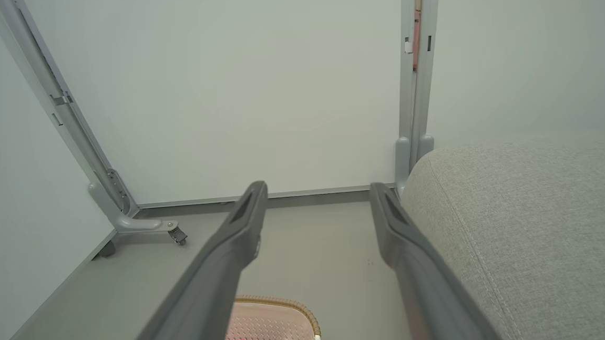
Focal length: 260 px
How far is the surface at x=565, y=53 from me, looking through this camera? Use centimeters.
Estimated at 58.9 centimeters.
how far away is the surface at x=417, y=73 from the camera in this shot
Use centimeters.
It's about 65.5 centimeters away.
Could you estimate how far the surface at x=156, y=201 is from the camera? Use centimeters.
I'd estimate 94.7 centimeters.
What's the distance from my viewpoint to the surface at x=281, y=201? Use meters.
It's roughly 0.967 meters from the lens.
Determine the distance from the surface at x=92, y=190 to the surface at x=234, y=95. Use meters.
Somewhere around 0.511 meters.
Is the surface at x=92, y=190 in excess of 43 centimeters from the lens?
Yep.
